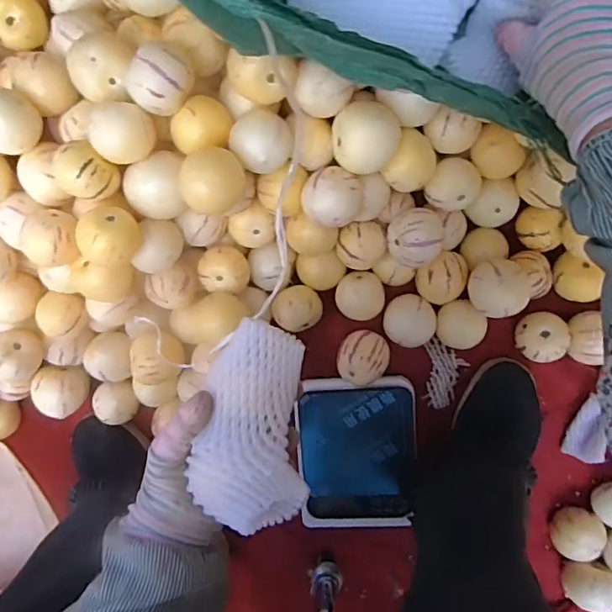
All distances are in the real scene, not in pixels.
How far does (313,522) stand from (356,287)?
286 millimetres

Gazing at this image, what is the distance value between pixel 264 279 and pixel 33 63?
285 millimetres

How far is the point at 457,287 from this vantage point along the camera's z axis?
526mm

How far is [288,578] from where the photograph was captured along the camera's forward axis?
63.3cm

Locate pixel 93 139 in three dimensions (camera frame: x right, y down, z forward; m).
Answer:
(-0.179, -0.140, 0.426)

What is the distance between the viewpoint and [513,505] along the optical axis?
0.486 meters

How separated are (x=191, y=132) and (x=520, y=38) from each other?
0.862ft

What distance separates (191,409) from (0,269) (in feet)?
0.926

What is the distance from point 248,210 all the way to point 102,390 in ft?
0.887

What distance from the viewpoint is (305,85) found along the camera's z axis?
0.419 meters

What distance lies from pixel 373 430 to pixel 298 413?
8.5 centimetres

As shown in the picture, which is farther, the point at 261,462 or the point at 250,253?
the point at 250,253

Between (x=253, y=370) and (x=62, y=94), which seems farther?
(x=62, y=94)

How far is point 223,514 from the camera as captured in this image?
0.331 m

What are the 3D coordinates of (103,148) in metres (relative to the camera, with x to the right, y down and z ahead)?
(-0.171, -0.133, 0.427)

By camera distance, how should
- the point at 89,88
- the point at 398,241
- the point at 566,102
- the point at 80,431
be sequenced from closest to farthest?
the point at 566,102
the point at 89,88
the point at 398,241
the point at 80,431

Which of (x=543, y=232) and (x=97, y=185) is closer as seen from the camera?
(x=97, y=185)

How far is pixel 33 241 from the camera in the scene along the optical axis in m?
0.450

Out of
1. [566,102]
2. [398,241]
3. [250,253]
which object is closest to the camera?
[566,102]

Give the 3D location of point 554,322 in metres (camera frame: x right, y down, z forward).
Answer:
(0.261, 0.017, 0.532)

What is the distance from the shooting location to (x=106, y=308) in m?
0.528

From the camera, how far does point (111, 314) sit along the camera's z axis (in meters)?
0.532

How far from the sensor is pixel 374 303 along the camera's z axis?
1.804ft
